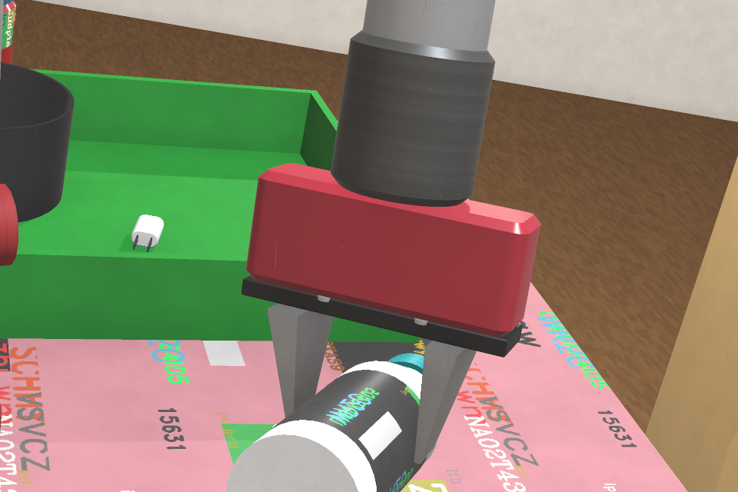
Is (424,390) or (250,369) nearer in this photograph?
(424,390)

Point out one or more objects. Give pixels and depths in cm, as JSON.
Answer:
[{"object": "bottle", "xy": [343, 436], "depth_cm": 41.5}]

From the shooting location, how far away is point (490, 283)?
431mm

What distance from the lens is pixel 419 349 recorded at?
117.2cm

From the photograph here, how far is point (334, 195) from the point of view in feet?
1.45

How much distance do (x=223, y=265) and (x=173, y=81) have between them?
39.7 centimetres

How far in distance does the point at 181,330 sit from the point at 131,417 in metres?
0.12

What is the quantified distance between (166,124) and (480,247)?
1.05 metres

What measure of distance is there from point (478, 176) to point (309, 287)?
3.62 meters

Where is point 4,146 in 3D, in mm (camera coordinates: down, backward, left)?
(-87, -1187, 317)

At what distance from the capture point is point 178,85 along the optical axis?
142.6 centimetres

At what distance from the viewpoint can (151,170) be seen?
139.2 cm

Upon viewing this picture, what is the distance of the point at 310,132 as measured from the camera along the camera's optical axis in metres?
1.47

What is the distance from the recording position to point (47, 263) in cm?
104.4

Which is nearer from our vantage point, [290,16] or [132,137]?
[132,137]

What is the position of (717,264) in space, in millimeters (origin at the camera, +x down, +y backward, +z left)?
(35, -2625, -672)

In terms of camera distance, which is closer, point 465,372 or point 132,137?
point 465,372

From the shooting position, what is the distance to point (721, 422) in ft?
8.50
